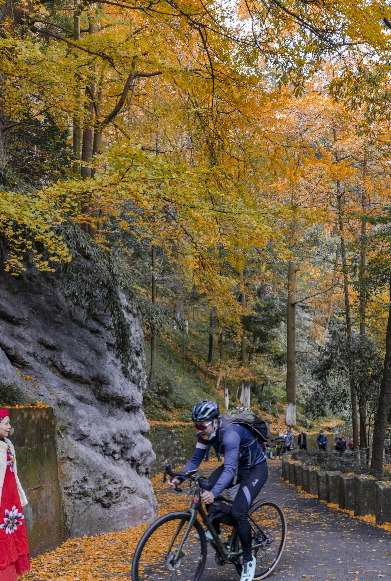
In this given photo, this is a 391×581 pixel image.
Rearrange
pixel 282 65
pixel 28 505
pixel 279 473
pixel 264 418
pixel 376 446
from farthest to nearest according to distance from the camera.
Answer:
pixel 264 418
pixel 279 473
pixel 376 446
pixel 282 65
pixel 28 505

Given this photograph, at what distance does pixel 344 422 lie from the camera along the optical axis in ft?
90.4

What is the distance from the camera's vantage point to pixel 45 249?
8.03 metres

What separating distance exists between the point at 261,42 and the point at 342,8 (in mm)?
1505

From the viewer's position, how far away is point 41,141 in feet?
43.0

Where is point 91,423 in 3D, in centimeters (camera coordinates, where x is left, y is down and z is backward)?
(188, 241, -826)

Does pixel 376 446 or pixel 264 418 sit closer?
pixel 376 446

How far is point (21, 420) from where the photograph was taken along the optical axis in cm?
567

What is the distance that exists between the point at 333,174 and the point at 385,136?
2642 mm

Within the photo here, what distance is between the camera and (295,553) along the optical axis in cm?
511

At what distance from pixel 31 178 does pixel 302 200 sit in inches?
394

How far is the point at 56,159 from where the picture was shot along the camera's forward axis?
13.0m

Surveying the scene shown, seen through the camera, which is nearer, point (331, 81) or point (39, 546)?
point (39, 546)

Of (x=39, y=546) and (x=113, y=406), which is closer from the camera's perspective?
(x=39, y=546)

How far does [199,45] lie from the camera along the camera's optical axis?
9274 mm

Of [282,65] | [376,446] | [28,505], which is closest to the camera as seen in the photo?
[28,505]

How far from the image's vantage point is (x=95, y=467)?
7.65 m

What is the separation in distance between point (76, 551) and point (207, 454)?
3.12 meters

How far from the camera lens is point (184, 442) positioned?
60.7 feet

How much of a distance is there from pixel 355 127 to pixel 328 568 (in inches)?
472

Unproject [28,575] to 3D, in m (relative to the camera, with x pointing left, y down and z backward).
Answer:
(1.78, 3.03, -4.90)

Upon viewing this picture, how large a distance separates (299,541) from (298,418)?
25061 mm

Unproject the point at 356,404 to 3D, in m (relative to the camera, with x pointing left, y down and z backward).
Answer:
(-5.09, 3.60, -14.32)
